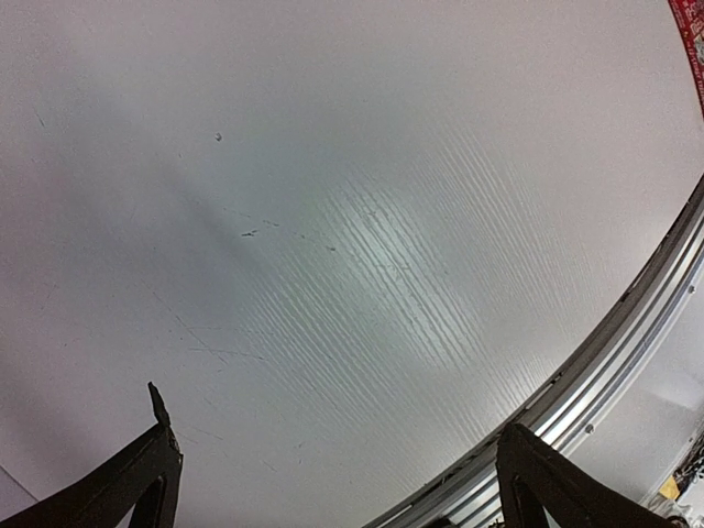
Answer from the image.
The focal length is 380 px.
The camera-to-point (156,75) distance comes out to 193 mm.
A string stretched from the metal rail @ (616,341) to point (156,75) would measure 469 mm.
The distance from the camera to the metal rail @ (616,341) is 320 mm.
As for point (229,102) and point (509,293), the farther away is point (509,293).
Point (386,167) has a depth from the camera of 239 mm.
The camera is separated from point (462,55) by 237 mm.
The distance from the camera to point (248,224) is 225 mm.
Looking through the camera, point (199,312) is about 227 mm away.
